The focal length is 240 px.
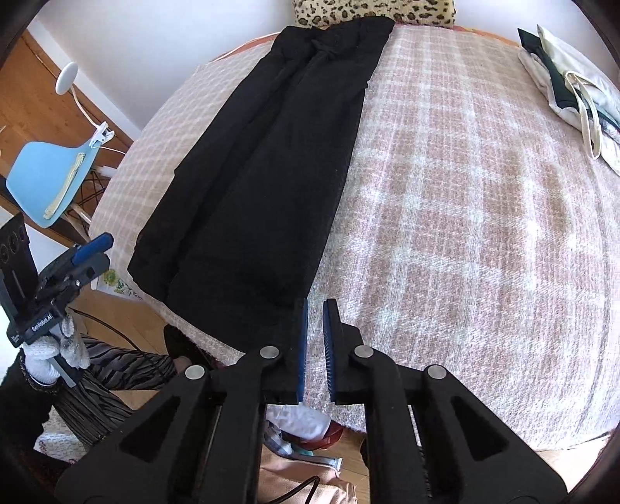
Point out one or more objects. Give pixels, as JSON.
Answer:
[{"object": "blue chair", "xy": [50, 178]}]

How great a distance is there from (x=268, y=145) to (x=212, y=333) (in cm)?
17.4

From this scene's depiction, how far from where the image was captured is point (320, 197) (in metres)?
0.172

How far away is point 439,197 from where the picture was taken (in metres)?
0.149

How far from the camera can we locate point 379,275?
0.472 feet

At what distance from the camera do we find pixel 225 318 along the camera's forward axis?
0.158 meters

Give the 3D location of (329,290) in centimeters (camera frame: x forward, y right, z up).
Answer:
(15.0, 1.1, -3.0)

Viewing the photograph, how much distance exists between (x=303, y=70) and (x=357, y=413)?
0.365m

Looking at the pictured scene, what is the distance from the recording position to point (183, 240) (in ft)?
0.660

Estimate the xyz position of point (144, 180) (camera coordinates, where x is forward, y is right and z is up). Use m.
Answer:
(0.312, -0.274, 0.105)

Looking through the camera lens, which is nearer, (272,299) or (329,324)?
(329,324)

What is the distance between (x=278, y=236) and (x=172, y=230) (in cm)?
12.4

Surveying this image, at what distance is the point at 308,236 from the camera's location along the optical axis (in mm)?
163

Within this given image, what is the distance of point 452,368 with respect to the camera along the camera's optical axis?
0.108 metres

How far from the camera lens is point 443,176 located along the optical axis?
154 mm

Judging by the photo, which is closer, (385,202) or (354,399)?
(354,399)

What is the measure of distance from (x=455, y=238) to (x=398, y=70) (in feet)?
0.737
